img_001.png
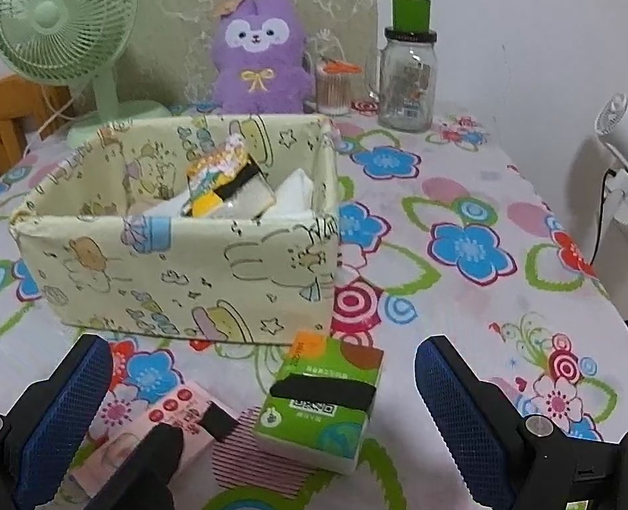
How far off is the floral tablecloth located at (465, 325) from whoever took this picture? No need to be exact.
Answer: 271 mm
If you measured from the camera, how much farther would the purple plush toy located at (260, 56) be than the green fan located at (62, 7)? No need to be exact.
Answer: 160 mm
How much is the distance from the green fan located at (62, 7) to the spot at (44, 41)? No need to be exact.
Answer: 50 mm
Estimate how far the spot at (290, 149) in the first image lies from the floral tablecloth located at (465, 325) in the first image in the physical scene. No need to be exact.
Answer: 191 mm
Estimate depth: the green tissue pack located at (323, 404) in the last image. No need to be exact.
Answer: 197 mm
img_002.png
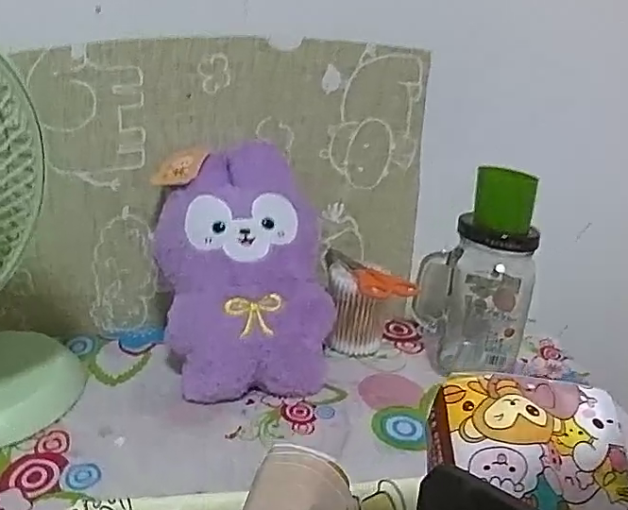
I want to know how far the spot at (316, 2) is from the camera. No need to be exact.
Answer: 507 mm
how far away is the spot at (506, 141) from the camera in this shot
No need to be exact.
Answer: 592 mm
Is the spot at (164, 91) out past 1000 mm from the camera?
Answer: No
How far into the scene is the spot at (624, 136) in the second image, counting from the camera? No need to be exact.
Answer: 621 mm
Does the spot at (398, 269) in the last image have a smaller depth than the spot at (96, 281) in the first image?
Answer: No
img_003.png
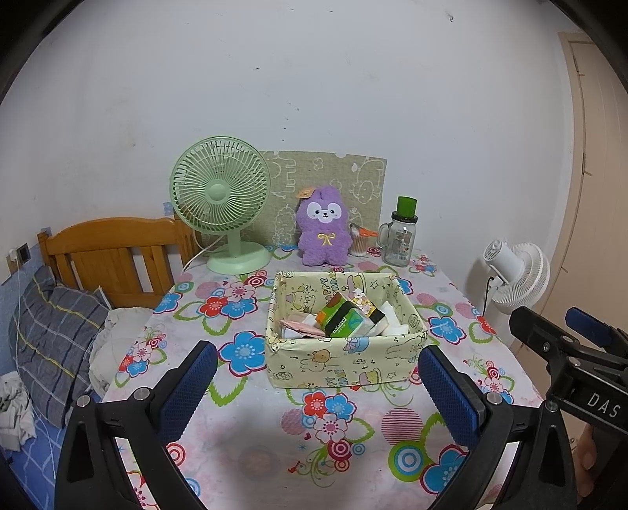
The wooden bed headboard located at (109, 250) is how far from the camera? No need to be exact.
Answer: 643 mm
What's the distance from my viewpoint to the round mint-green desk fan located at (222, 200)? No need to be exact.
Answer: 438 mm
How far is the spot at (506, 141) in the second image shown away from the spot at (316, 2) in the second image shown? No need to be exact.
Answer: 239 mm
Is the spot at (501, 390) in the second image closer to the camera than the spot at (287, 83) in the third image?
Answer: Yes
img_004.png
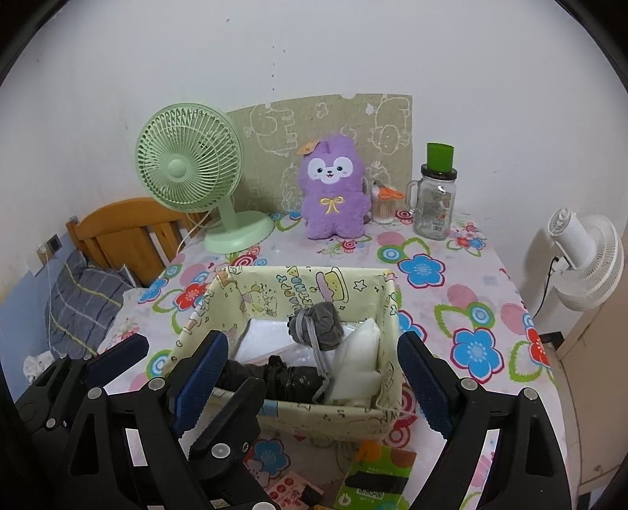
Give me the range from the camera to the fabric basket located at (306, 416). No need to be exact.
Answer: 140 mm
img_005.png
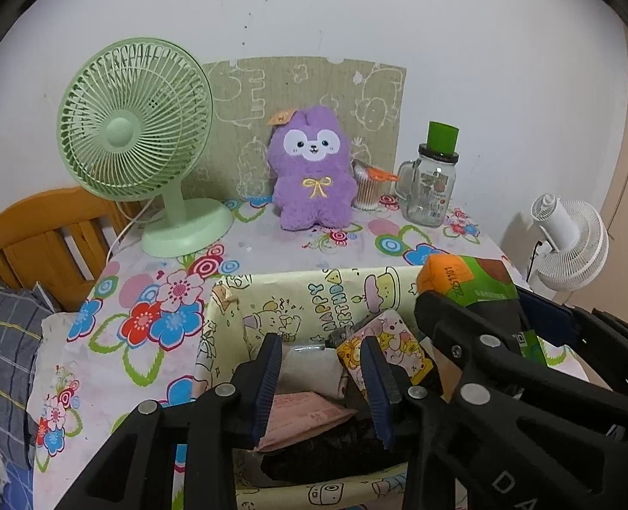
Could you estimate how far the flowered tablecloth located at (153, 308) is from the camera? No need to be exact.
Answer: 288 mm
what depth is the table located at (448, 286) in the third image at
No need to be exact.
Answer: 558 mm
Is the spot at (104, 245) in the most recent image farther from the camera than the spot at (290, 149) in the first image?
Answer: Yes
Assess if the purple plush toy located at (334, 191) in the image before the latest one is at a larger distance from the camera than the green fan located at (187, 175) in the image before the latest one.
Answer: Yes
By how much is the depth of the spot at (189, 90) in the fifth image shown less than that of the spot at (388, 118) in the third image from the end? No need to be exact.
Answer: 350 mm
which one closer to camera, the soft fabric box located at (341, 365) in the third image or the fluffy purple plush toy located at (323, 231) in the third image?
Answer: The soft fabric box
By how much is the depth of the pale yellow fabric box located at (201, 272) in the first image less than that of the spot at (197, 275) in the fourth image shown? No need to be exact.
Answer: 231 mm
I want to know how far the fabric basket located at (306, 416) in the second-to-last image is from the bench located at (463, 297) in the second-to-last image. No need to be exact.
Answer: 298 mm
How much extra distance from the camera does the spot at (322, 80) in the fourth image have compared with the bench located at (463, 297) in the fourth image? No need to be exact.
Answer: 89 mm
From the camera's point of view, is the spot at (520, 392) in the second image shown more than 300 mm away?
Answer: No
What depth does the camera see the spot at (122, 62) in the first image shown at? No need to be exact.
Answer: 596 mm
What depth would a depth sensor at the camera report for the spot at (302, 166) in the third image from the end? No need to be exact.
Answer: 633 mm
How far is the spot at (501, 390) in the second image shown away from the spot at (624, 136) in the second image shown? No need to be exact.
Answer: 612 mm
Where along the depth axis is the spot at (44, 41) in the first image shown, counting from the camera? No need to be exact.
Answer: 363 mm
